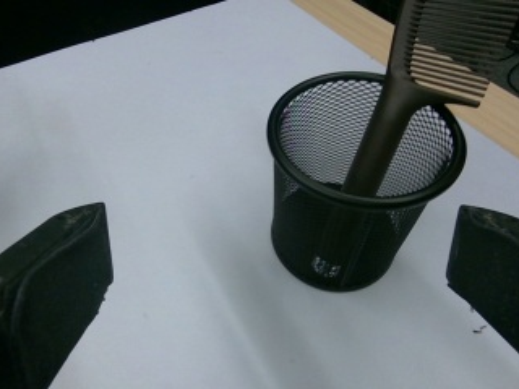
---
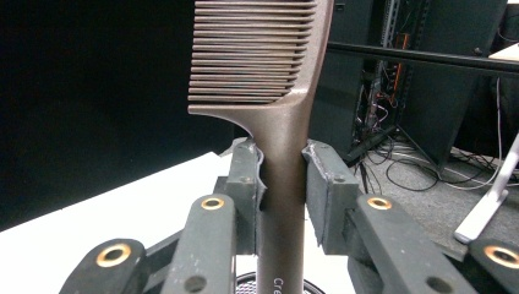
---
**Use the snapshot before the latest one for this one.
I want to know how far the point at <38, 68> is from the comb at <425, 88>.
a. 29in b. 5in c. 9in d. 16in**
d

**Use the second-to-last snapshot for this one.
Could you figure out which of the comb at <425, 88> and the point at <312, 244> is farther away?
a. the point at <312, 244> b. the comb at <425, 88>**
a

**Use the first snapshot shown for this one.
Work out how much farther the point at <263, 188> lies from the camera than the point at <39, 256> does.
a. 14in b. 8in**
b

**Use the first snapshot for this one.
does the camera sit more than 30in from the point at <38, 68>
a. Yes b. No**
b

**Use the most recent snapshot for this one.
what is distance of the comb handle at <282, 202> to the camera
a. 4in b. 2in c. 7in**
a

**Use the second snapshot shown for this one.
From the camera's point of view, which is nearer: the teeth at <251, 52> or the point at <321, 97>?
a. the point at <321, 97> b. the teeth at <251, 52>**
b

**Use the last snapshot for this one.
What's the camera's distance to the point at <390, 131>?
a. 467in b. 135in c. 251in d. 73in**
d

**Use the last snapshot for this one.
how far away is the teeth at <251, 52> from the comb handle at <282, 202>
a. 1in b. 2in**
b

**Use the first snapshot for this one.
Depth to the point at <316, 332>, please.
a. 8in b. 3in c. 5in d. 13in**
a

